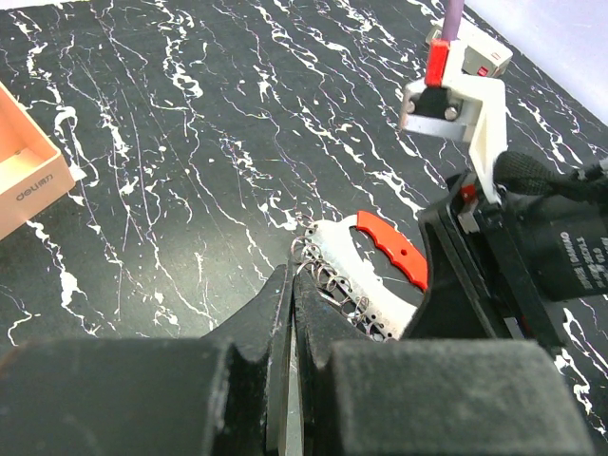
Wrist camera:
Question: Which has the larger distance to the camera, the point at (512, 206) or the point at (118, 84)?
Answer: point at (118, 84)

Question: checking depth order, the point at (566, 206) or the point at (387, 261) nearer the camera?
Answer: point at (566, 206)

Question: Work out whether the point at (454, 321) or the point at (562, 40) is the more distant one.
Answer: point at (562, 40)

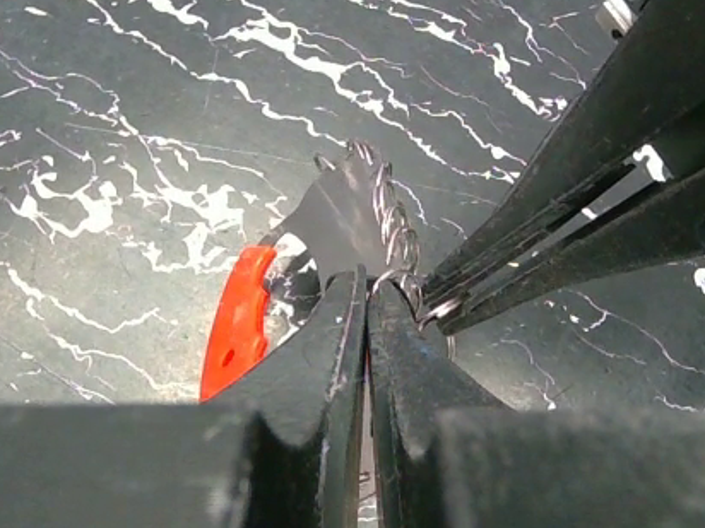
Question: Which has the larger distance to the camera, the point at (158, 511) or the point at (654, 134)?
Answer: point at (654, 134)

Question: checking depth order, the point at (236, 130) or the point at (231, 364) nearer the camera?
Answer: point at (231, 364)

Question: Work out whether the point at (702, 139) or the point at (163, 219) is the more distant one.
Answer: point at (163, 219)

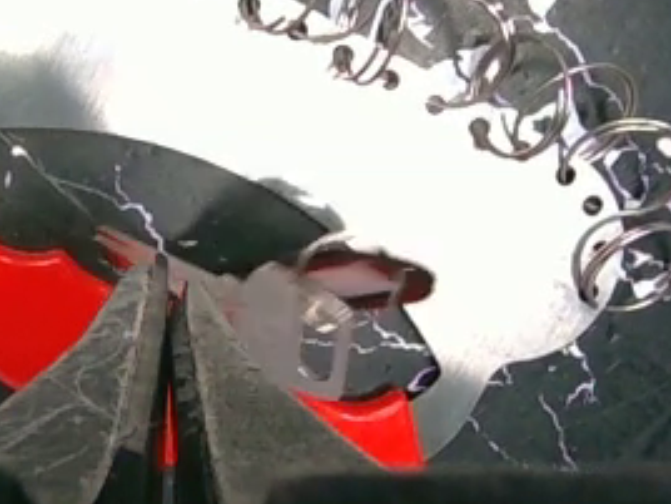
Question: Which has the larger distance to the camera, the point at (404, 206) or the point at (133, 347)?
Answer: point at (404, 206)

